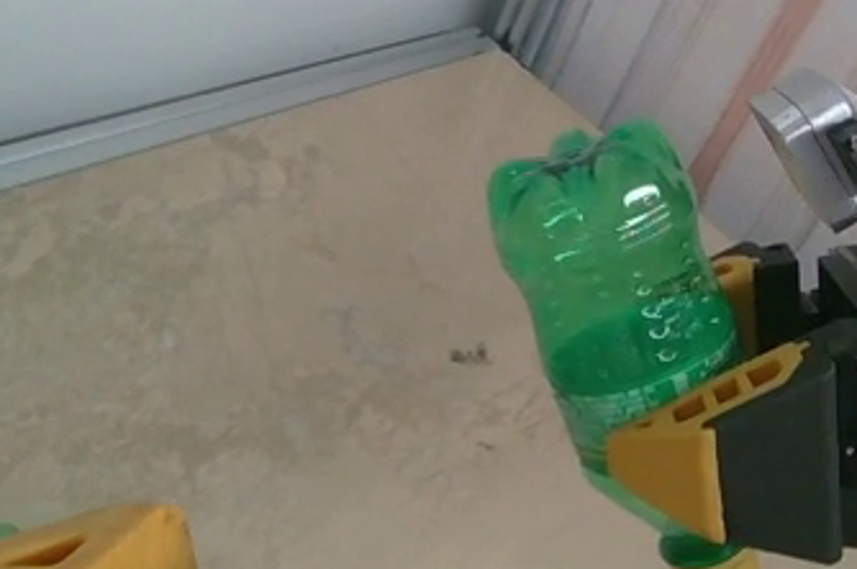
Depth-wise, along the approach, the green bottle at (614, 290) lies in front of the fingers by 7 in.
